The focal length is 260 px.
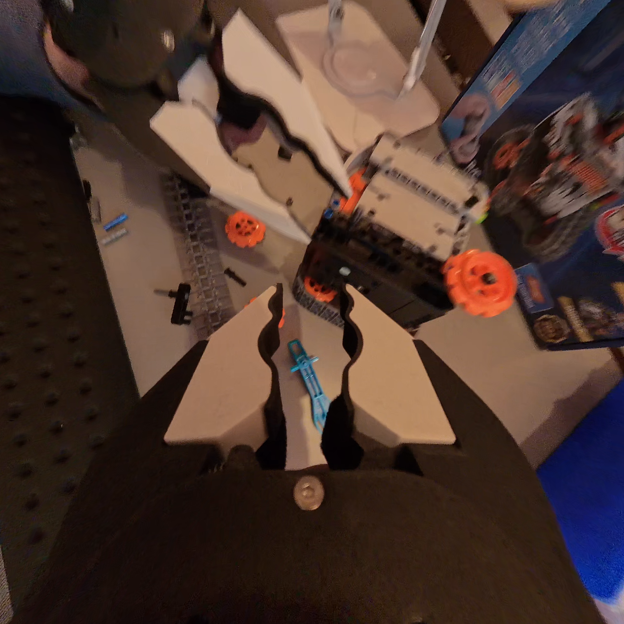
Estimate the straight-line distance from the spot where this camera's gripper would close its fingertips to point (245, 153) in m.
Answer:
0.236

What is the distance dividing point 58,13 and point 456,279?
228 millimetres

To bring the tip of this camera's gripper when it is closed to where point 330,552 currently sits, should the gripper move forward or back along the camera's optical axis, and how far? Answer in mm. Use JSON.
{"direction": "back", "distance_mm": 110}

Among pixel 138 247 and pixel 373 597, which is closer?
pixel 373 597

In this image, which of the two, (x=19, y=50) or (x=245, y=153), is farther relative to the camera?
(x=245, y=153)

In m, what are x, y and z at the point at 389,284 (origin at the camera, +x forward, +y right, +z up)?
(0.177, 0.052, 0.018)

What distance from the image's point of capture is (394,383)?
0.077 metres

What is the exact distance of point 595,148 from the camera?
8.68 inches

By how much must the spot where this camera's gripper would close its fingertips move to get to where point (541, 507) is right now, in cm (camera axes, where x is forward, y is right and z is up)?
(-10.1, 4.4, -5.3)

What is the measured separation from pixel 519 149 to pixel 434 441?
345 millimetres

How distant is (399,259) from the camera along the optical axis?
0.530ft

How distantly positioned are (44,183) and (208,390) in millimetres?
299

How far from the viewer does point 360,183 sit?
0.194 metres

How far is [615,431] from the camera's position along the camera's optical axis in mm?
251

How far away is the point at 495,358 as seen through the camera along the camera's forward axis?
291 millimetres

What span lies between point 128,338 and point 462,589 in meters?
0.272

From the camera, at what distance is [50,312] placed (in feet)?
0.697

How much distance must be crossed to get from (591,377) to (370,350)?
0.380 meters

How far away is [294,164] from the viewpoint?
0.308m

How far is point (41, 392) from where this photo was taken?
0.653ft

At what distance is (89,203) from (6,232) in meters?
0.067

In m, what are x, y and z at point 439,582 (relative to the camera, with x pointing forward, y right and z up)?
(0.040, 0.019, -0.041)

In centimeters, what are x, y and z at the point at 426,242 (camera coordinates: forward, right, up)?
(17.9, 7.8, 4.8)

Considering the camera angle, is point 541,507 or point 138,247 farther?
point 138,247

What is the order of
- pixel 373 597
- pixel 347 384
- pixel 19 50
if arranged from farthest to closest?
1. pixel 19 50
2. pixel 347 384
3. pixel 373 597

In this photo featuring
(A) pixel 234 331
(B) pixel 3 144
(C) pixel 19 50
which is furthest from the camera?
(B) pixel 3 144

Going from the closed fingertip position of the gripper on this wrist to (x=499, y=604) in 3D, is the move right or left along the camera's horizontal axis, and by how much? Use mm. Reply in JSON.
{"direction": "right", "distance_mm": 27}
